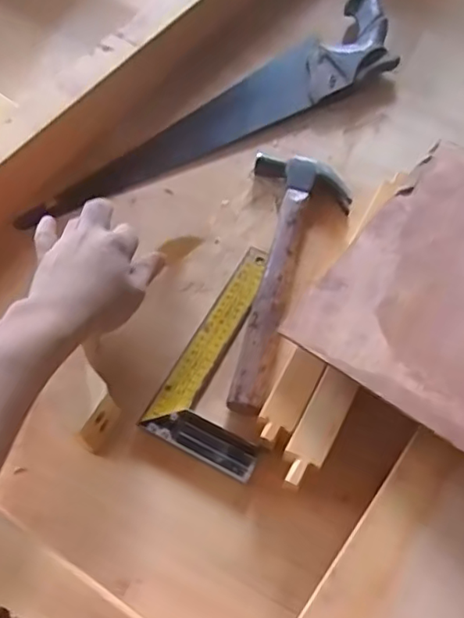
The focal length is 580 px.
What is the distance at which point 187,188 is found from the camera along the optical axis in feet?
2.380

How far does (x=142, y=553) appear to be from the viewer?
0.543 metres

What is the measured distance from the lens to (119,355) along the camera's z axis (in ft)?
2.082

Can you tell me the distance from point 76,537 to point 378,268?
39.7 cm

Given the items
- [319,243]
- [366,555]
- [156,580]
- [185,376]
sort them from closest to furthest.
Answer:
[366,555] → [156,580] → [185,376] → [319,243]

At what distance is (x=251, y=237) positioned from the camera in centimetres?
70.3

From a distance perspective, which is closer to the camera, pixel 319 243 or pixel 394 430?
pixel 394 430

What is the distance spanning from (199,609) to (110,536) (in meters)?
0.108

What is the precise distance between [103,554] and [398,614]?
0.876 feet

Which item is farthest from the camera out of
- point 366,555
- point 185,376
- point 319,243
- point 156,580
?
point 319,243

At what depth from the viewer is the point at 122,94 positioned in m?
0.718

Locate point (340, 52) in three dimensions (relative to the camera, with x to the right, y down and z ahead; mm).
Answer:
(146, -343, 791)

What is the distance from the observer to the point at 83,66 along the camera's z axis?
72.5 centimetres

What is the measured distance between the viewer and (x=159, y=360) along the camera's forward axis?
0.646 meters

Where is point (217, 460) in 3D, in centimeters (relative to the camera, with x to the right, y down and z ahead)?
(-1.4, 15.2, 57.7)

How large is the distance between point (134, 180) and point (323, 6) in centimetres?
38.8

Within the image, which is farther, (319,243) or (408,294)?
(319,243)

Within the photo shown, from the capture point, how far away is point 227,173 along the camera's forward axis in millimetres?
740

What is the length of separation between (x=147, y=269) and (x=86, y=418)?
0.482 ft

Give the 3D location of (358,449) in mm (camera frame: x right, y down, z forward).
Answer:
(124, 137, 562)

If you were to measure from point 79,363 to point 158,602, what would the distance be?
234 mm

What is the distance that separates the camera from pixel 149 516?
21.86 inches
